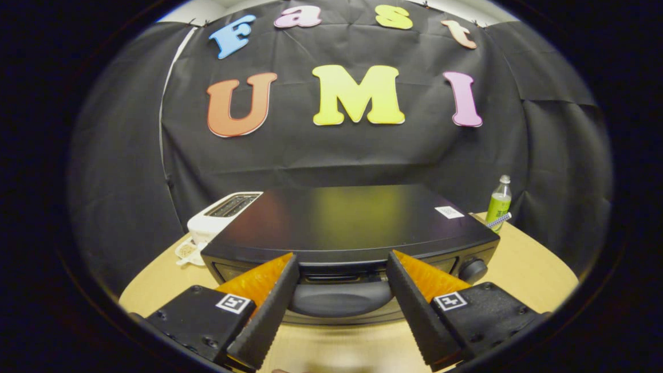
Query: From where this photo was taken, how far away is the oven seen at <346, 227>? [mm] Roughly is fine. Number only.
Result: 190
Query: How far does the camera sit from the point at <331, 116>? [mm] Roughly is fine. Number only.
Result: 622
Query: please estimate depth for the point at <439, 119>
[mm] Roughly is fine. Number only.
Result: 590
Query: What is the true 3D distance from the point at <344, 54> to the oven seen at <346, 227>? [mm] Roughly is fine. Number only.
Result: 788
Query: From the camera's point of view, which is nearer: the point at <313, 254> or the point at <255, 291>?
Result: point at <255, 291>
